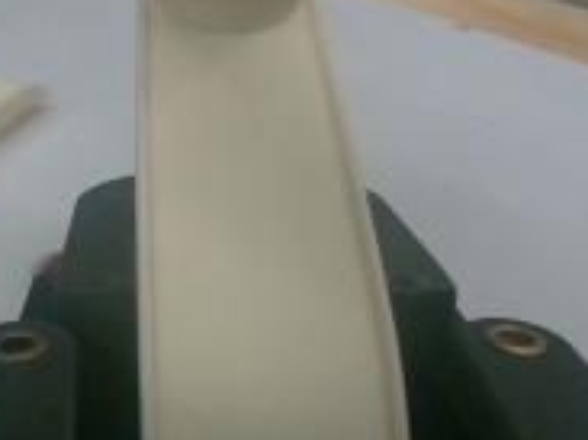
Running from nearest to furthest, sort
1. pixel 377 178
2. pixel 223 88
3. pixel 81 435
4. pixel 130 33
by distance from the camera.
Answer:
pixel 81 435
pixel 223 88
pixel 377 178
pixel 130 33

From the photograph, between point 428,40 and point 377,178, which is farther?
point 428,40

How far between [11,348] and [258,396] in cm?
2.7

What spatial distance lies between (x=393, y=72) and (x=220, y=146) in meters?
0.276

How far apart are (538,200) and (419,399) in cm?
22.2

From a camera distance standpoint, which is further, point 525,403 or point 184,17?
point 184,17

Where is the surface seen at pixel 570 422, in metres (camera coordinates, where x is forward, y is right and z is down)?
(0.066, 0.024, 0.018)

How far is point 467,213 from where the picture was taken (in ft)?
0.919

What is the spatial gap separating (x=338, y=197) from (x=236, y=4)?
31 mm

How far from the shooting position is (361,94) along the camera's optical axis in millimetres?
331

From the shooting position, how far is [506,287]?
0.254 meters

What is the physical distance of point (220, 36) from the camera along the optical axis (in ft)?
0.314

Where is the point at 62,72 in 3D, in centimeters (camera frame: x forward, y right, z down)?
(32.3, -11.0, -7.1)

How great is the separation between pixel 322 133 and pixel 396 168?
0.689 feet

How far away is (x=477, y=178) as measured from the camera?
0.296 metres

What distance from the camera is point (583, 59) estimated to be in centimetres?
40.7

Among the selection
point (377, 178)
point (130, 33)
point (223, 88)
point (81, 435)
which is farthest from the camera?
point (130, 33)

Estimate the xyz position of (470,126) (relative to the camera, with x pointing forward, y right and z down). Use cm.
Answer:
(32.1, 7.4, -4.0)

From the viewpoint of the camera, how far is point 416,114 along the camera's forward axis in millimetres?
325

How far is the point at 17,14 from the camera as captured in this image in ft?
1.171

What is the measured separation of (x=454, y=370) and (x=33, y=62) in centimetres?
30.2

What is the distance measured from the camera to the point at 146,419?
0.223 feet

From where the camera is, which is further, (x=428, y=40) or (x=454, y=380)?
(x=428, y=40)
